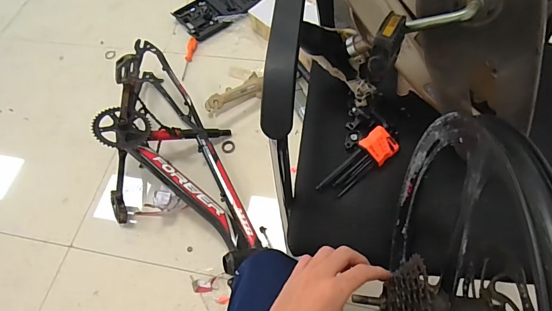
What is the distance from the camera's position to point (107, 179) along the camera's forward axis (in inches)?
47.60

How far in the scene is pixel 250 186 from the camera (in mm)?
1188

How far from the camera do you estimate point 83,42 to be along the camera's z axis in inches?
60.07

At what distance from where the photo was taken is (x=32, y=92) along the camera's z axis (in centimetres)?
136.1

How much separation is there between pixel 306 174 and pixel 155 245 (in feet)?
2.023

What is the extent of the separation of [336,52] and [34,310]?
1.078 m

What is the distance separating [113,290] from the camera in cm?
102.5

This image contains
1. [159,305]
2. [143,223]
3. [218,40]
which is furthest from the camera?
[218,40]

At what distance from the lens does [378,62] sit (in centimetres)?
43.6

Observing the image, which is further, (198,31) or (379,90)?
(198,31)

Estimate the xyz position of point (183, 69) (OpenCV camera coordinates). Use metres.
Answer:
(-0.354, -0.331, 1.387)

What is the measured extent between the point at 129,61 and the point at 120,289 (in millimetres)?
657

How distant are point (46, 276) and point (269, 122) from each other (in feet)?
3.144

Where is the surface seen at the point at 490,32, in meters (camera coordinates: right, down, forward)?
(0.276, -0.158, 0.465)

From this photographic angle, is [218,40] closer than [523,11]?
No

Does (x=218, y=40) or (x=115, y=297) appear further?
(x=218, y=40)

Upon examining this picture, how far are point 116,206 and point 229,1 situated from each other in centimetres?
96.4

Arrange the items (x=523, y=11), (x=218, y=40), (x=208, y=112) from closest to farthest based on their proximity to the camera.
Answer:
(x=523, y=11) < (x=208, y=112) < (x=218, y=40)

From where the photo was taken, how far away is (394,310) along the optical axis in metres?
0.367

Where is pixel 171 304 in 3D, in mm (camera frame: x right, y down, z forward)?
(-281, 400, 970)

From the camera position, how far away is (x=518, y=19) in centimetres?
43.8

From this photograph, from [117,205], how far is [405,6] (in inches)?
36.14

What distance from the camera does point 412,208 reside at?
1.858 ft
